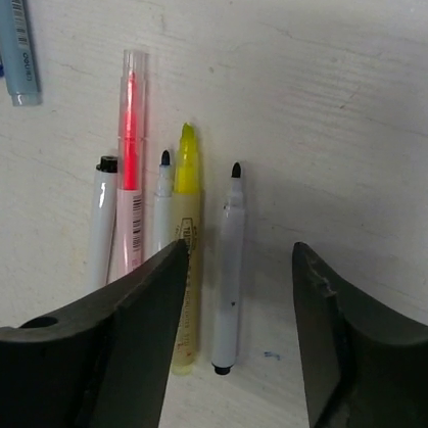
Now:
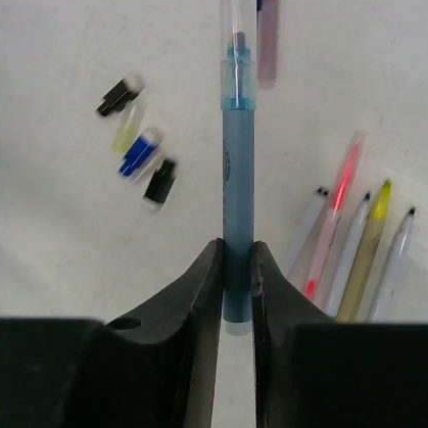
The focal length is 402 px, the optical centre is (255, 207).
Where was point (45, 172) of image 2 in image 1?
out of view
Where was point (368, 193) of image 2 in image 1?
[166, 152]
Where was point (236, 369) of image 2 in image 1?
hidden
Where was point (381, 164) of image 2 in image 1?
[179, 100]
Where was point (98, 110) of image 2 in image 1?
out of view
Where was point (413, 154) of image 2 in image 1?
[220, 71]
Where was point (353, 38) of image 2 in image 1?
out of view
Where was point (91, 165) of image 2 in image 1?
out of view
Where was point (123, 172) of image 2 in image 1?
out of view
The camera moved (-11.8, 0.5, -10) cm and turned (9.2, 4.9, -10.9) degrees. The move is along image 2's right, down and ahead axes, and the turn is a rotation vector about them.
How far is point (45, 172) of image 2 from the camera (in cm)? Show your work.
Match in image 1: out of view, so can't triangulate
Depth by eye ≈ 32.5 cm
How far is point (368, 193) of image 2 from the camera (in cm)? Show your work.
Match in image 1: (166, 152)
Lens distortion: small
Without the rotation = (166, 152) rotated by (-9.2, -4.9, 10.9) degrees = (137, 197)
Shift in x = 137 - 368 = -231 px
Pixels from centre = 137 - 255 = -118 px
Depth = (focal length * move right - pixels from centre * move ahead) / shift = (402 * (-11.8) - (-118) * (-10)) / (-231) = (-4743.6 - 1180) / (-231) = -5923.6 / (-231) = 25.6 cm
